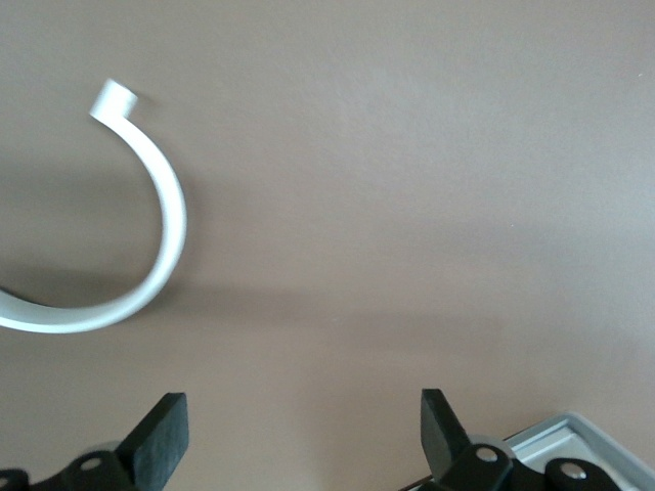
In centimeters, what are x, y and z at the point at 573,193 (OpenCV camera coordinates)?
(21.4, -5.0, 34.7)

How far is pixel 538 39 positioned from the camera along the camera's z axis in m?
0.30

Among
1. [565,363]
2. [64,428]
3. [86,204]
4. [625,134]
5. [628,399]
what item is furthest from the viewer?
[628,399]

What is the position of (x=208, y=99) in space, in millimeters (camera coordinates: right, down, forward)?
(-84, -103, 271)

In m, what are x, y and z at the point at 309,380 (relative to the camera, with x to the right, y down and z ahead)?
(-0.018, 0.113, 0.345)

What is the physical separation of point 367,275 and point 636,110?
271 mm

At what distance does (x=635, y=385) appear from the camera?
0.42m

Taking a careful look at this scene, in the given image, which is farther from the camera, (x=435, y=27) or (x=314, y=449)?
(x=314, y=449)

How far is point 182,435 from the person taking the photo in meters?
0.15

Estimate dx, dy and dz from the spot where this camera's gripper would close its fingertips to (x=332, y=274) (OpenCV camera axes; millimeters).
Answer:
(11, -42, 159)

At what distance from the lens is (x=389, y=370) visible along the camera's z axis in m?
0.36

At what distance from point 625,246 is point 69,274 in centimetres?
47.7

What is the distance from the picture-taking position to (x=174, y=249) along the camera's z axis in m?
0.28

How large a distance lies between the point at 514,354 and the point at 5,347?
427 millimetres

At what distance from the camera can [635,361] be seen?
0.41 m

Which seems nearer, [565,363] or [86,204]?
[86,204]

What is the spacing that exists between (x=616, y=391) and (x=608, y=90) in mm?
309

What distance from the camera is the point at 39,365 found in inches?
11.66

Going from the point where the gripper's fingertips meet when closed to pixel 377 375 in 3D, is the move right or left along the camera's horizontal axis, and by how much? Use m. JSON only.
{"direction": "right", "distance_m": 0.052}

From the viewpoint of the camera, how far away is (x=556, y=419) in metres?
0.41

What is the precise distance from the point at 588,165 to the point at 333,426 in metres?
0.33

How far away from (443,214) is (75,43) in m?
0.28

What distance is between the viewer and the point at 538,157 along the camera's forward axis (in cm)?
33.2

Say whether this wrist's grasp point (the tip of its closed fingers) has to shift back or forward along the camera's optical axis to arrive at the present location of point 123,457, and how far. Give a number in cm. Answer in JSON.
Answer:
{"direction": "back", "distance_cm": 5.2}

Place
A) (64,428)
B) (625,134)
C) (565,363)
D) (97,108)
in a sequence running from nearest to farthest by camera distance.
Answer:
1. (97,108)
2. (64,428)
3. (625,134)
4. (565,363)

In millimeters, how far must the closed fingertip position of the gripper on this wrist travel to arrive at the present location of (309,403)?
201

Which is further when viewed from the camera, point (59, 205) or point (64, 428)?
point (64, 428)
